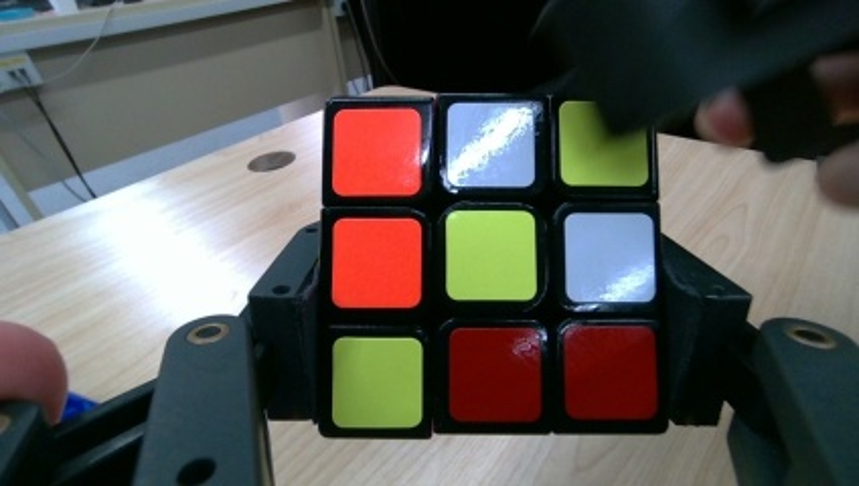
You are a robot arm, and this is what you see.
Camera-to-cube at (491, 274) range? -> 7.6 cm
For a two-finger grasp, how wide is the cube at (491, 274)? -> 1.5 cm
